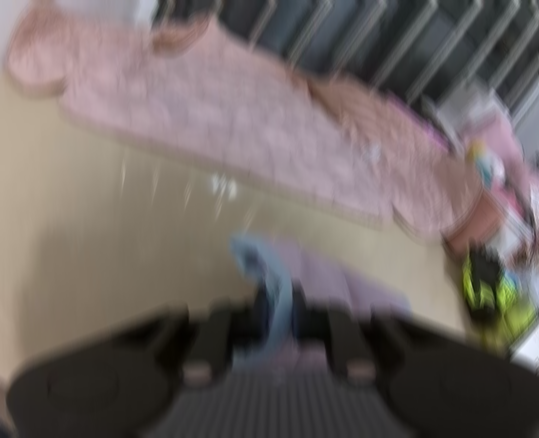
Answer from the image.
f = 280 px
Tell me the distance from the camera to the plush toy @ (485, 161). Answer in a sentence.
Measured from the camera, the plush toy @ (485, 161) is 47.9 centimeters away.
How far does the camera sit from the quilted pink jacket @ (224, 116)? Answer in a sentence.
The distance between the lens and the quilted pink jacket @ (224, 116) is 38.8 centimeters.
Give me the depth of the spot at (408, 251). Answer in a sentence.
Relative to the camera, the spot at (408, 251) sits at a depth of 38.3 centimeters.
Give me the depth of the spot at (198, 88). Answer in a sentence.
The spot at (198, 88) sits 42.6 centimeters from the camera.
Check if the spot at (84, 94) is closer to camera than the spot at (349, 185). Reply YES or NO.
YES
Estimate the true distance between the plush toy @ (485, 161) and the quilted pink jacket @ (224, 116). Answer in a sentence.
The distance of the plush toy @ (485, 161) from the quilted pink jacket @ (224, 116) is about 55.3 centimeters.
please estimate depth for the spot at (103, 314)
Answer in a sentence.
The distance from the camera to the spot at (103, 314) is 14.5 centimeters.
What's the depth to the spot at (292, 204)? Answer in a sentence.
The picture puts the spot at (292, 204) at a depth of 32.3 centimeters.
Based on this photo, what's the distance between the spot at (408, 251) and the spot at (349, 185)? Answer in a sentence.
The vector from the spot at (408, 251) to the spot at (349, 185) has a length of 13.7 centimeters.
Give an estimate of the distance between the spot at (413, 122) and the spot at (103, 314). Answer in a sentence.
The spot at (413, 122) and the spot at (103, 314) are 69.8 centimeters apart.
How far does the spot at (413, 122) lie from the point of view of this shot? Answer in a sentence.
Along the camera's viewing axis, the spot at (413, 122) is 58.7 centimeters out.
